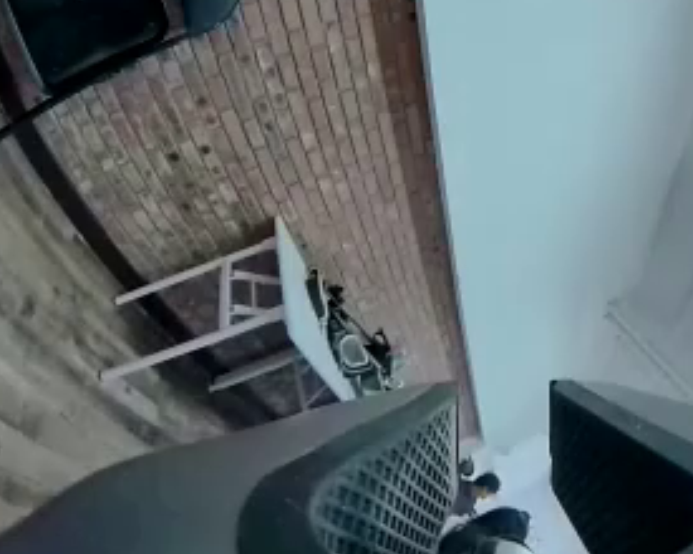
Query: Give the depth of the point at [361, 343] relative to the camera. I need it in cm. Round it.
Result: Its depth is about 166 centimeters.
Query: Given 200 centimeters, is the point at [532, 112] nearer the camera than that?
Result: Yes.
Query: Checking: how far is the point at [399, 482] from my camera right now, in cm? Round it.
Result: Somewhere near 10 centimeters.
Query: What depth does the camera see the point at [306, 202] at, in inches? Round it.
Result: Estimated at 61 inches.
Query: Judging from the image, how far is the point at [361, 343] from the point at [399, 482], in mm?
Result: The distance is about 1571 millimeters.
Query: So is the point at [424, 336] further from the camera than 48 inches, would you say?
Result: Yes.
